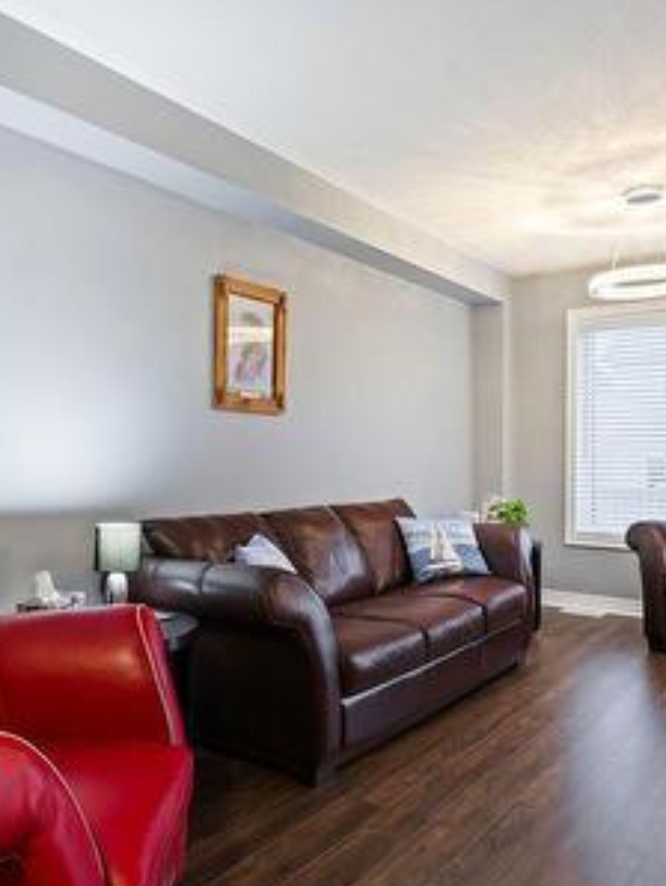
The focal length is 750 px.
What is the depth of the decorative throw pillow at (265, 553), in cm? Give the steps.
Edge pixels: (234, 558), (296, 569)
True size ≈ 26.2 cm
Size in the image = √((296 - 234)² + (569 - 558)²) = 63 px
Distance = focal length · true size / size in the image = 750 · 26.2 / 63 = 311.9 cm
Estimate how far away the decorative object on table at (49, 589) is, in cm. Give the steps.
Edge pixels: (14, 605), (88, 601)
True size ≈ 24.2 cm
Size in the image = √((88 - 14)² + (605 - 601)²) = 74 px
Distance = focal length · true size / size in the image = 750 · 24.2 / 74 = 245.3 cm
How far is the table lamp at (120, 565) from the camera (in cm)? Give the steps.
Edge pixels: (117, 520), (117, 603)
True size ≈ 30.4 cm
Size in the image = 603 - 520 = 83 px
Distance = focal length · true size / size in the image = 750 · 30.4 / 83 = 274.7 cm
